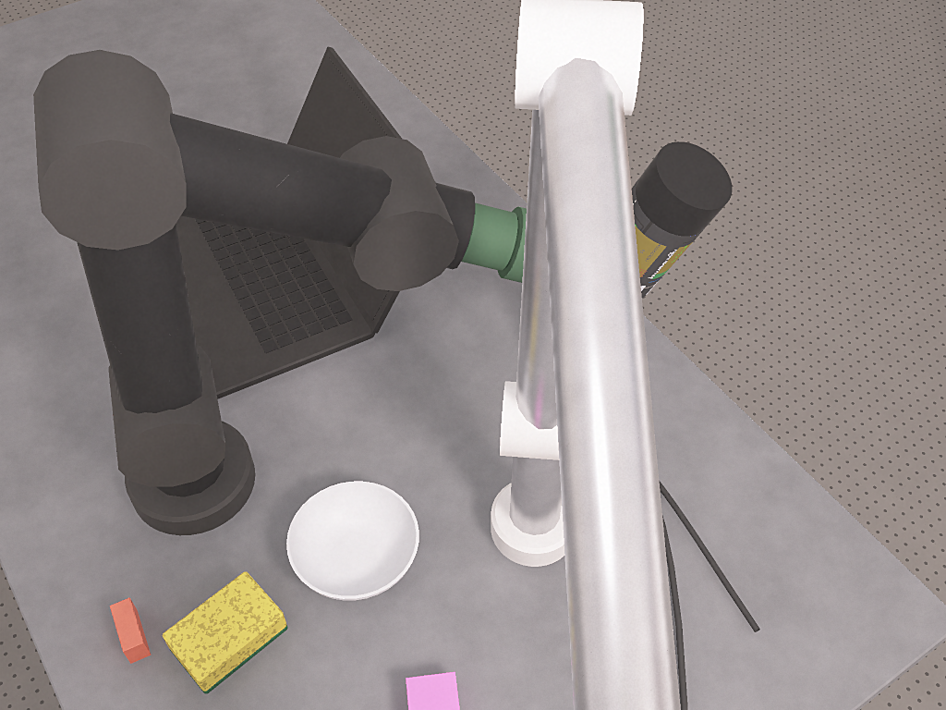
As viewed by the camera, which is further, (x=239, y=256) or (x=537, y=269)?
(x=239, y=256)

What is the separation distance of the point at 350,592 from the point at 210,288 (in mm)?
452

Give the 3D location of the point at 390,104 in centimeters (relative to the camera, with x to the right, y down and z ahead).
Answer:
(-12.2, -37.2, 150.1)

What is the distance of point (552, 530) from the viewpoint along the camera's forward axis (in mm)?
1011

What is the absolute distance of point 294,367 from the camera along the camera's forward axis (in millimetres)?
1180

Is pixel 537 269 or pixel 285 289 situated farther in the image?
pixel 285 289

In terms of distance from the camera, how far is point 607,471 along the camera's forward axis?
50.5 cm

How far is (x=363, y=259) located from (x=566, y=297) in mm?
402

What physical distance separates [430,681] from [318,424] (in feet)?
1.097

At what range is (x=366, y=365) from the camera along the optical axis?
1188 mm

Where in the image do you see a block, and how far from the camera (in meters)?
[129,630], 0.950 meters

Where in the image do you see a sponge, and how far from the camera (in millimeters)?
[225,631], 944 millimeters

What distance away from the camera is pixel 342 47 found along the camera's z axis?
1.591m

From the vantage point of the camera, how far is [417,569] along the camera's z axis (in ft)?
3.353

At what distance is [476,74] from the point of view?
2.583m

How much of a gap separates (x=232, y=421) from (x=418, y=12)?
1.913m

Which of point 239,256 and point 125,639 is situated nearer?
point 125,639

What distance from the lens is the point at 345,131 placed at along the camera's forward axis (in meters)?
1.248

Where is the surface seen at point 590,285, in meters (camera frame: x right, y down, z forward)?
(0.063, -0.037, 0.543)
